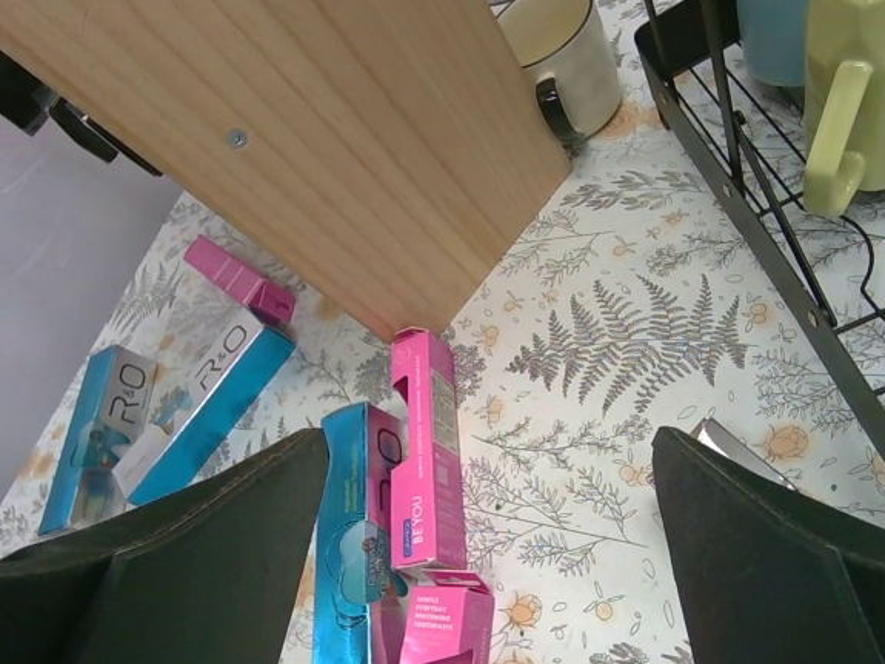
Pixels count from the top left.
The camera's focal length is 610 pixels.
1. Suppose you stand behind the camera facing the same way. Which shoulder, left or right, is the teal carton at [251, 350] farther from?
Right
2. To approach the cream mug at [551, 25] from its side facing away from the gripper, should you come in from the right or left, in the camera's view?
Right
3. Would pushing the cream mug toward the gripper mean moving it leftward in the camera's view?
Yes
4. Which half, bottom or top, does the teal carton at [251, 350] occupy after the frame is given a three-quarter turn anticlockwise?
Top
